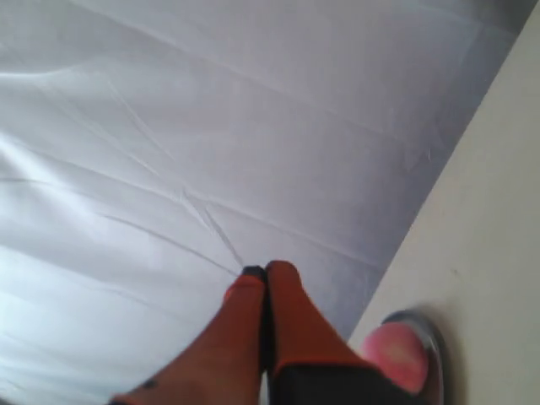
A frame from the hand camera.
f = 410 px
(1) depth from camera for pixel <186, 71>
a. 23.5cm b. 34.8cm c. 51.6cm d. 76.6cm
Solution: d
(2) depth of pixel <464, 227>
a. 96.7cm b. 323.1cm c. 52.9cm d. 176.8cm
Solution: c
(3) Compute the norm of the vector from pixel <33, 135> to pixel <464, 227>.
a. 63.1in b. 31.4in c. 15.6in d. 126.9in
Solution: b
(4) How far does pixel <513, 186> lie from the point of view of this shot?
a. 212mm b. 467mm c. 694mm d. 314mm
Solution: b
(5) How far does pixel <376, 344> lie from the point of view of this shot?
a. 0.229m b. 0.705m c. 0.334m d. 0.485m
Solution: d
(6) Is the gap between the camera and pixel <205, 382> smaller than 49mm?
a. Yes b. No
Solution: b
